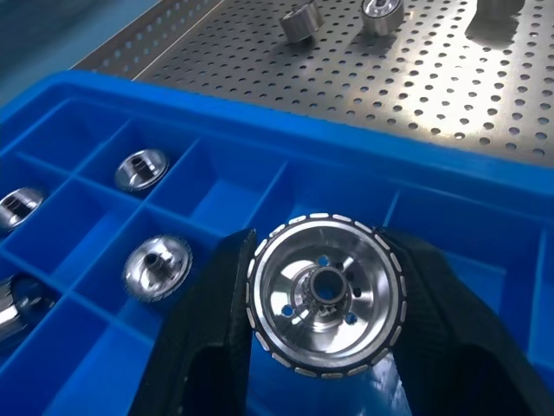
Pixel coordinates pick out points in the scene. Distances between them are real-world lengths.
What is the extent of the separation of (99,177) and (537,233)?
0.724ft

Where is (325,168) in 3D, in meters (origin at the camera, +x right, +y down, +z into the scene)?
(0.022, -0.020, 0.156)

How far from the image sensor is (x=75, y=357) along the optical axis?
0.157 m

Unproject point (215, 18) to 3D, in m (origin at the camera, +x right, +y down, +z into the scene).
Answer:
(-0.071, -0.221, 0.381)

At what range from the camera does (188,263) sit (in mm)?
159

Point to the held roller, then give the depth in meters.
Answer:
(325, 295), 0.081 meters

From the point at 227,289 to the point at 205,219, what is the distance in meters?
0.128

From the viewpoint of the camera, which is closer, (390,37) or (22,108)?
(22,108)

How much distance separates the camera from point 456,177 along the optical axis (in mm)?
127

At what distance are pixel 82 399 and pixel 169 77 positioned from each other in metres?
0.279

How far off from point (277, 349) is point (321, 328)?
0.47 inches

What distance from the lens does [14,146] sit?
20.8 centimetres

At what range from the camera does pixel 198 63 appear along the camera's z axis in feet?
1.078

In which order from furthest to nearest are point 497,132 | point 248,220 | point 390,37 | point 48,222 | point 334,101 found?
point 390,37 > point 334,101 > point 497,132 > point 48,222 > point 248,220

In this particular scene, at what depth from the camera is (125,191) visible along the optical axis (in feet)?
0.640

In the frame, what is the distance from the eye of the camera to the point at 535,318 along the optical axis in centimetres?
10.9

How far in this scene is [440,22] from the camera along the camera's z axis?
298 millimetres

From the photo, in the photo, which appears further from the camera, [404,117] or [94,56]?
[94,56]
